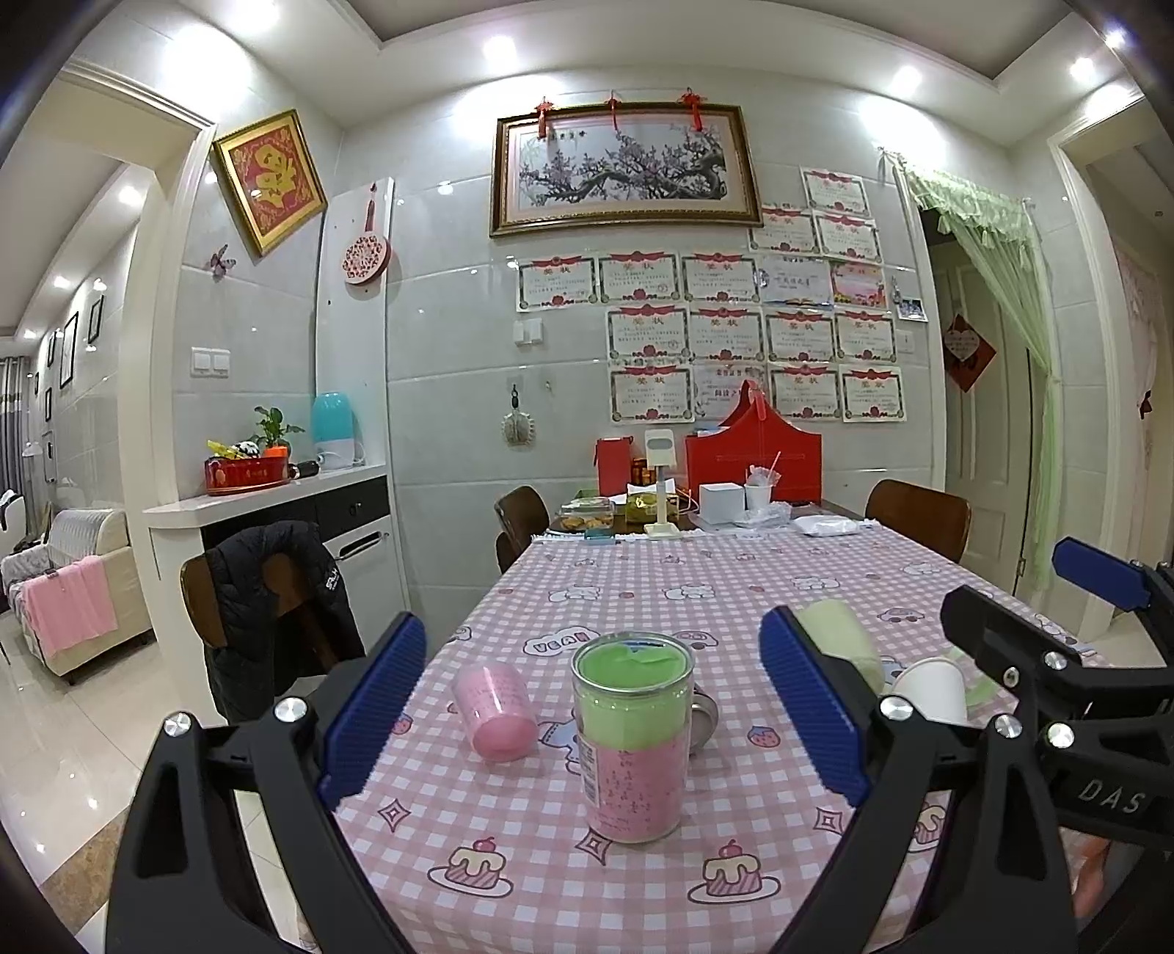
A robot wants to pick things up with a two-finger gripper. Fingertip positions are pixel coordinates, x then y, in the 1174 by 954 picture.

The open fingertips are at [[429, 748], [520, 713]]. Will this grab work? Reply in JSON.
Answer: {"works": false, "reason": "finger_hits_object"}

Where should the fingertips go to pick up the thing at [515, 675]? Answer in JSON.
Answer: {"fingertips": [[446, 718], [542, 703]]}

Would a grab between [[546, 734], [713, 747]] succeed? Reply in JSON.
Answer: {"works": false, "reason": "slips"}

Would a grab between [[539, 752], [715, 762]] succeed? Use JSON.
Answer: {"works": false, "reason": "misses"}

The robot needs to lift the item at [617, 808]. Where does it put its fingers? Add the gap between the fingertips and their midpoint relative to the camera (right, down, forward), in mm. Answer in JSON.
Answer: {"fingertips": [[556, 704], [710, 702]], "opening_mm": 90, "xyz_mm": [25, 124, 242]}

